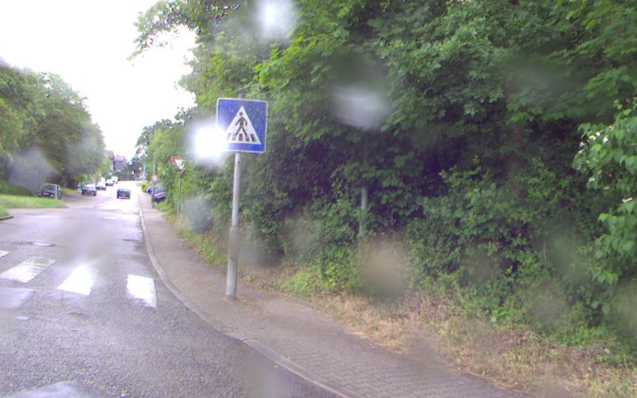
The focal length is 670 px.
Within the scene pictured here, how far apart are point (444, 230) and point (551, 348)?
2.71m

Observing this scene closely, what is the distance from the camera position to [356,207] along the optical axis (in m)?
11.1

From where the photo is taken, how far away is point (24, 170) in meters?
76.2

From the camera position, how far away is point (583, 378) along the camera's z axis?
672 cm

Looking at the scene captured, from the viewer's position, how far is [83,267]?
13608 mm

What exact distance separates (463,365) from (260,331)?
269cm

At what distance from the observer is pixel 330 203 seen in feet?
40.5

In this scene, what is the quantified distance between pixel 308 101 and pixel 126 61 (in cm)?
2323

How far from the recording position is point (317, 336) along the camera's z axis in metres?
8.42

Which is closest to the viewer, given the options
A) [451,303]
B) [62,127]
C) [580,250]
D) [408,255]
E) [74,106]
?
[580,250]

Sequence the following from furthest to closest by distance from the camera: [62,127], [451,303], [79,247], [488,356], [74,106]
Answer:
[74,106] > [62,127] > [79,247] > [451,303] > [488,356]

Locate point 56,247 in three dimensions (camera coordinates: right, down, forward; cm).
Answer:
(-666, 118, 1690)

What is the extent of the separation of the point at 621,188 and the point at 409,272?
4.06 metres

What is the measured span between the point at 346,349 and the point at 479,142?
4.80 meters

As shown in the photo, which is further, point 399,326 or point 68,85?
point 68,85

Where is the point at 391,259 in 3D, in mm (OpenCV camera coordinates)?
(1168, 937, 10701)

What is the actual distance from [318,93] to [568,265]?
163 inches

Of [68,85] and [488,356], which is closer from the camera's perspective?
[488,356]

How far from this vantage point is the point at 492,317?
861 centimetres

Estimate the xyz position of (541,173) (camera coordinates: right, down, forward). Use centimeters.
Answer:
(323, -35, 977)

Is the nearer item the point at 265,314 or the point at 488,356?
the point at 488,356

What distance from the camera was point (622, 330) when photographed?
719 centimetres

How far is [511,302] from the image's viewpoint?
27.3 ft
